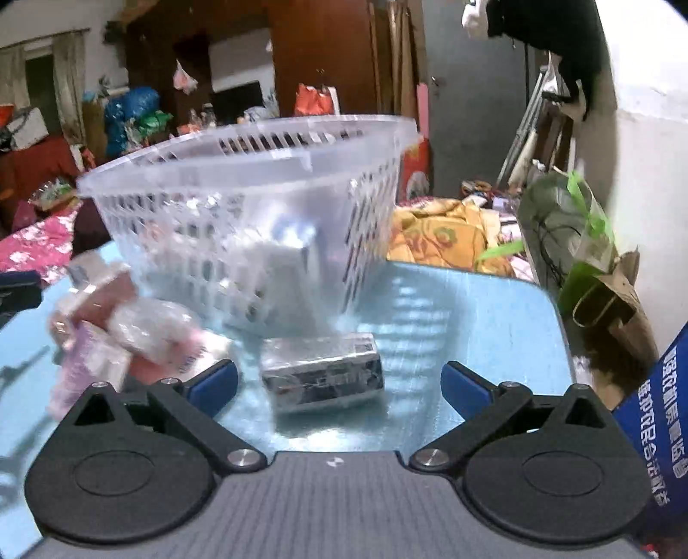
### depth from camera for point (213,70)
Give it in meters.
2.612 m

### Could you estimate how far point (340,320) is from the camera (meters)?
0.216 m

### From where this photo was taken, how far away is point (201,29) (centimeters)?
194.4 cm

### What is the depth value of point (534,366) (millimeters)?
181 mm

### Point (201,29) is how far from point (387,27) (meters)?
1.612 m

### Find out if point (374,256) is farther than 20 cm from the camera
yes

